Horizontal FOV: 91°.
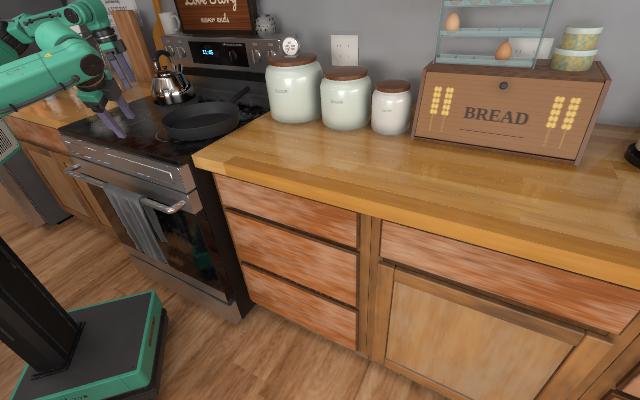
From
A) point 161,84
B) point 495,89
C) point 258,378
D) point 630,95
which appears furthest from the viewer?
point 161,84

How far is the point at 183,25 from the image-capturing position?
5.183 feet

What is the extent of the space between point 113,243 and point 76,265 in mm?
231

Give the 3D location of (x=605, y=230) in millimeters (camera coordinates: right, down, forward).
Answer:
(575, 61, 631)

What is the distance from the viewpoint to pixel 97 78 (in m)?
0.653

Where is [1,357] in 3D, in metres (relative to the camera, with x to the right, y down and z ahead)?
(-1.508, 0.746, 1.482)

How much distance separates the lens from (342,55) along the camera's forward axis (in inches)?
52.39

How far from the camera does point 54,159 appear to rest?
5.834ft

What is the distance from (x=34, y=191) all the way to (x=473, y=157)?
2.673m

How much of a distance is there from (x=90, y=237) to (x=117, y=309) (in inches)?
42.86

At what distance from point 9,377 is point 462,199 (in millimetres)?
2013

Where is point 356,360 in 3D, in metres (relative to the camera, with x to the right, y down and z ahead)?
(0.159, 0.701, 1.367)

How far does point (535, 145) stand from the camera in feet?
2.811

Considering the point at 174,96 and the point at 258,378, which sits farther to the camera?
the point at 174,96

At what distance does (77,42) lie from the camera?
568mm

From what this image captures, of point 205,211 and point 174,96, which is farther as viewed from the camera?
point 174,96

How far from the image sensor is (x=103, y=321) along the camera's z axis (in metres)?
1.325

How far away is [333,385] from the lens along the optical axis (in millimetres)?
1289

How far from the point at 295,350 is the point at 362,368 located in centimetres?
30.6

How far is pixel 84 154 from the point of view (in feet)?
4.274

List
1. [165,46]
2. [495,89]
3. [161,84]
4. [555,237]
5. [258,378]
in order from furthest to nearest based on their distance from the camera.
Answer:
[165,46] > [161,84] > [258,378] > [495,89] > [555,237]

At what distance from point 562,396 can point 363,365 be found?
27.97 inches
